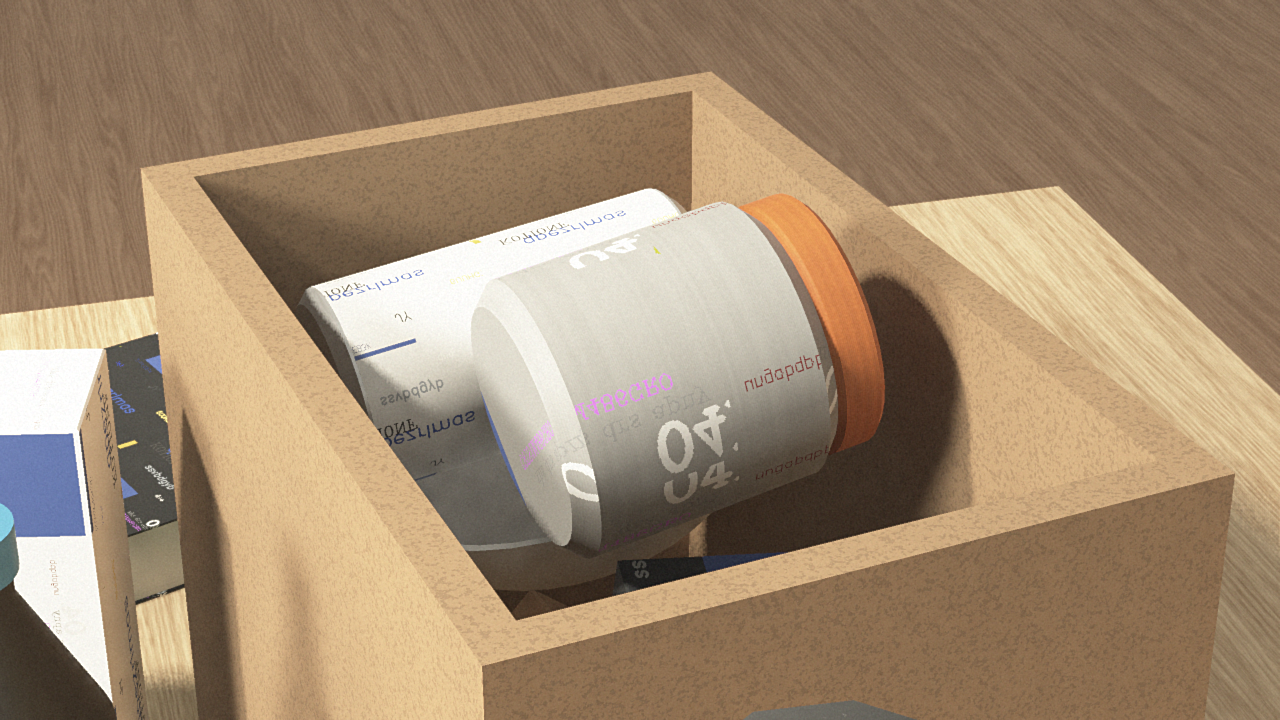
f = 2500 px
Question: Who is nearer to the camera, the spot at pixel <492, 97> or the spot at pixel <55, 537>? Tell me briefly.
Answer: The spot at pixel <55, 537> is nearer.

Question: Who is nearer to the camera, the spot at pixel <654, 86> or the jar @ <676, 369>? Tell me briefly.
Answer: The jar @ <676, 369> is nearer.

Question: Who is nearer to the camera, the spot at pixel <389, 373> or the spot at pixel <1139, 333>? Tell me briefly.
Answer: The spot at pixel <389, 373> is nearer.

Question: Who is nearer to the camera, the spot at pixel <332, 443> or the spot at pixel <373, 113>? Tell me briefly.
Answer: The spot at pixel <332, 443> is nearer.

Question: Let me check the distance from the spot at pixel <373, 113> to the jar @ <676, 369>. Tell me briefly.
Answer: The distance is about 96.3in.

